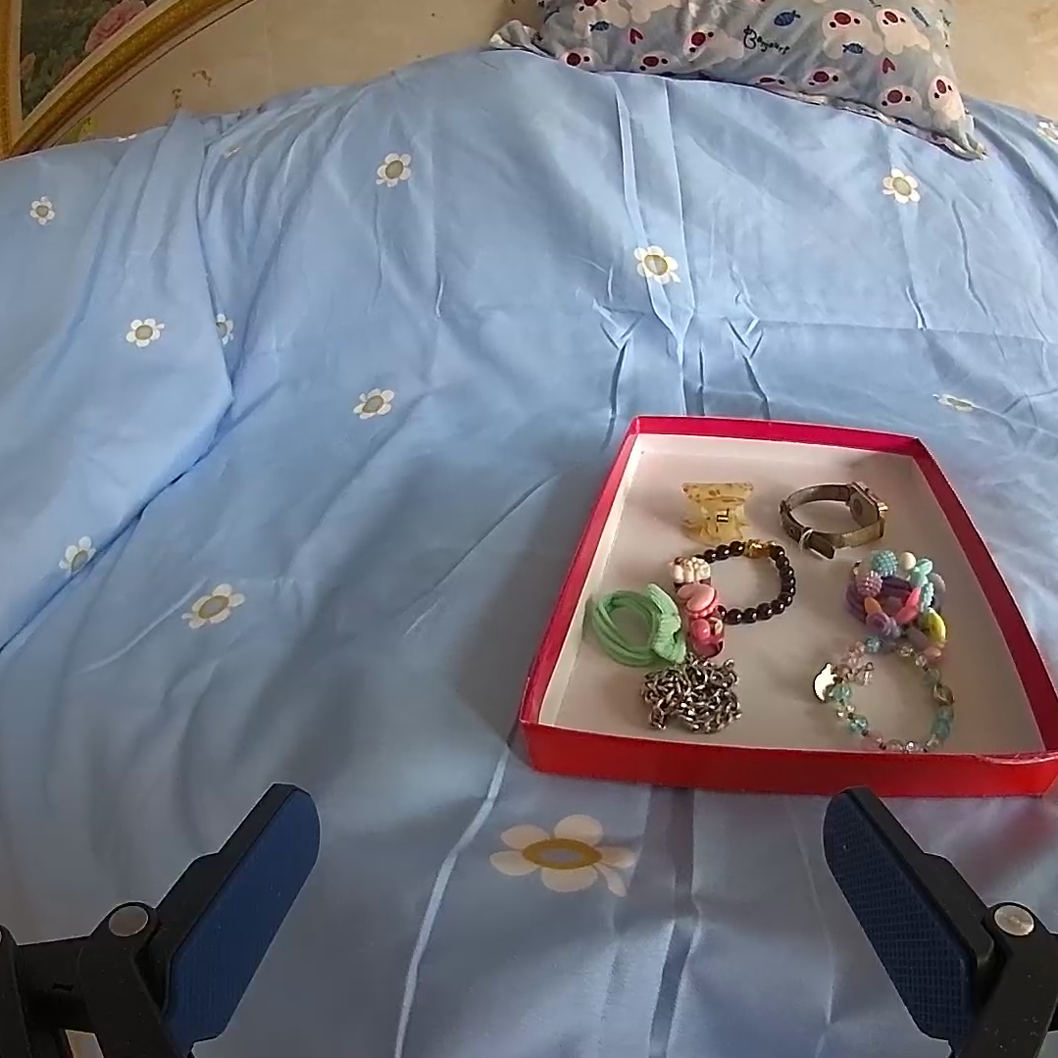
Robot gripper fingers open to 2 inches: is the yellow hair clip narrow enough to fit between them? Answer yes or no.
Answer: Yes.
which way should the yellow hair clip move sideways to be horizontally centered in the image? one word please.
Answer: Left.
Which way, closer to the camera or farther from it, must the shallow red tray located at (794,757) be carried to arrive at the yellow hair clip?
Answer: Farther.
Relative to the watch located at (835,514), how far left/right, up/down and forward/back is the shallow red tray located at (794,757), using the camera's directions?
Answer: Left by 3.5 inches, down by 4.3 inches and back by 6.2 inches.
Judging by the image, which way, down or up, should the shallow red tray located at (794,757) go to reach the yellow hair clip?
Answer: Up.
